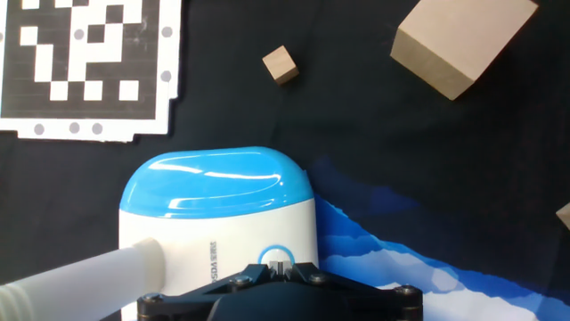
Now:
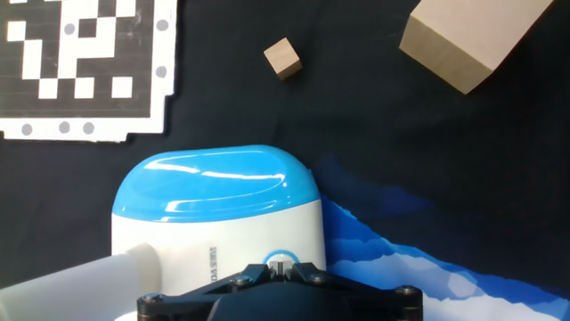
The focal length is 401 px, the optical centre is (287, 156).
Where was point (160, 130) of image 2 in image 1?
[165, 131]
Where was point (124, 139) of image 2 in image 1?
[130, 139]
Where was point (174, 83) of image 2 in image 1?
[177, 87]
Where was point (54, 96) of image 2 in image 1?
[65, 98]
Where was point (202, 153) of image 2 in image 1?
[204, 154]
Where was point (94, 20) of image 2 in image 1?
[103, 26]
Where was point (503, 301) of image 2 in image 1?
[482, 295]
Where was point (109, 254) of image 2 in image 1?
[116, 248]
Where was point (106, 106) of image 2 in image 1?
[114, 108]
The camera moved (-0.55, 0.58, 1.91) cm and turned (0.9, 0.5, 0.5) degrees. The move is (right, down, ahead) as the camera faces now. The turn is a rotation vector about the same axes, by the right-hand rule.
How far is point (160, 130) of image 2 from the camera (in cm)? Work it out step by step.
Match in image 1: (165, 131)
Lens distortion: small
With the camera's turn undone = (165, 131) rotated by (-0.9, -0.5, -0.5) degrees = (161, 138)
Parallax in y = 138 - 130 = 8 px, too small to triangulate
Depth ≈ 32.4 cm
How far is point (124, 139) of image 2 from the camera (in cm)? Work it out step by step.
Match in image 1: (130, 139)
Lens distortion: small
With the camera's turn undone = (130, 139) rotated by (-0.9, -0.5, -0.5) degrees = (126, 147)
Parallax in y = 147 - 139 = 8 px, too small to triangulate
Depth ≈ 32.8 cm
